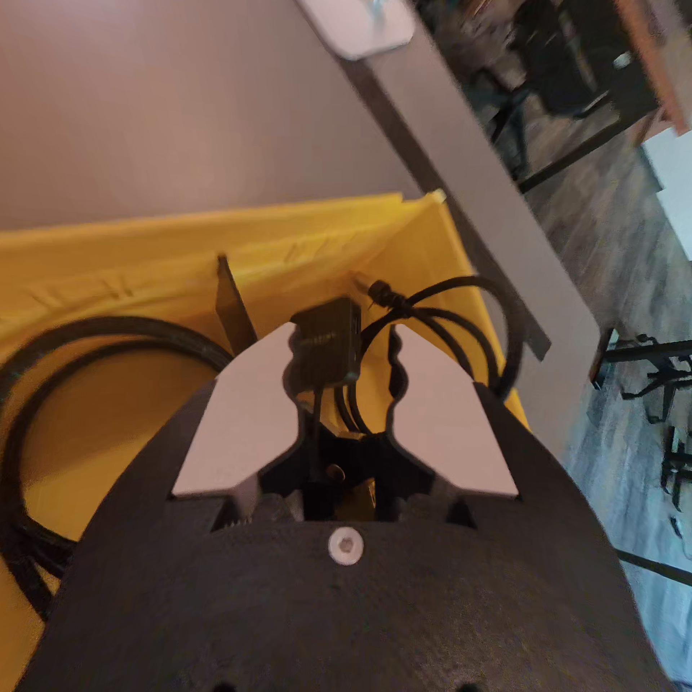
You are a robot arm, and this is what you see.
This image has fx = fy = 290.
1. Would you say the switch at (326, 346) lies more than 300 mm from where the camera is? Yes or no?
No
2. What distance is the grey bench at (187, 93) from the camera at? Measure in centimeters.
23.1
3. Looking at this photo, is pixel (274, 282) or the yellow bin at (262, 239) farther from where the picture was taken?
pixel (274, 282)
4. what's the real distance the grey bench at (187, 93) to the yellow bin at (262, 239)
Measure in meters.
0.185
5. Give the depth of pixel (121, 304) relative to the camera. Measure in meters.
0.152
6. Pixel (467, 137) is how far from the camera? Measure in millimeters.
408
